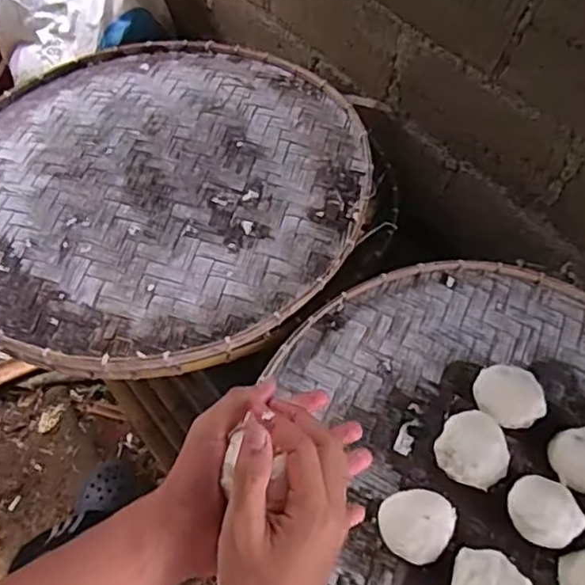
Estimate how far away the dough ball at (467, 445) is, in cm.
73.7
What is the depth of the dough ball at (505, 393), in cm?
77.7
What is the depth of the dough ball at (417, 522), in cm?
69.1
